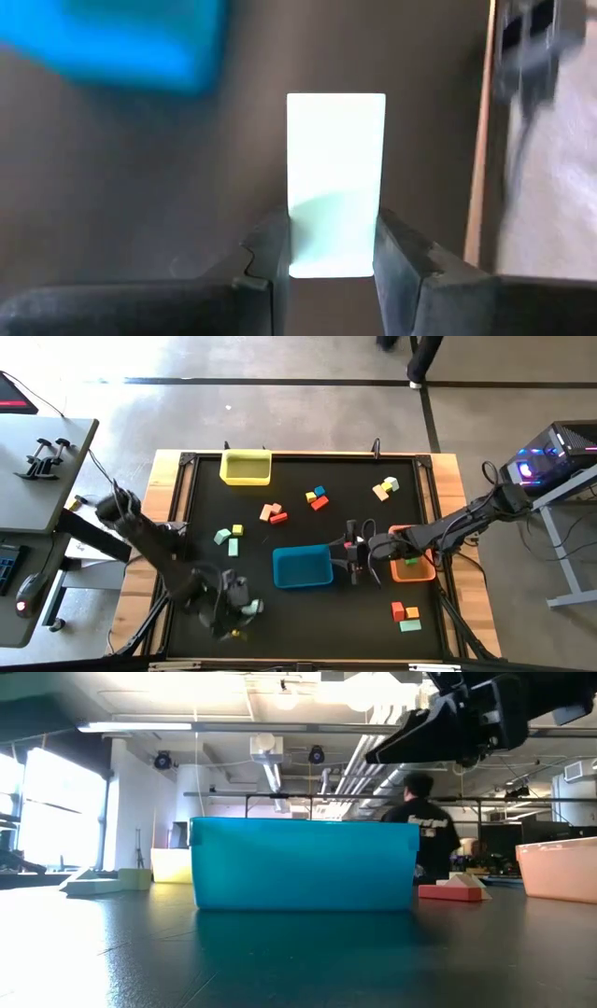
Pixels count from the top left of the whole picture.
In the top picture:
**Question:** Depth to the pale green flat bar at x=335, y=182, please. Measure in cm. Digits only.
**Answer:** 9.2

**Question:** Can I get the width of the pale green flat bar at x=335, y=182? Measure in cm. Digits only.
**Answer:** 2.8

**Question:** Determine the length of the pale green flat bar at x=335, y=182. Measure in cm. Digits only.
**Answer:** 5.7

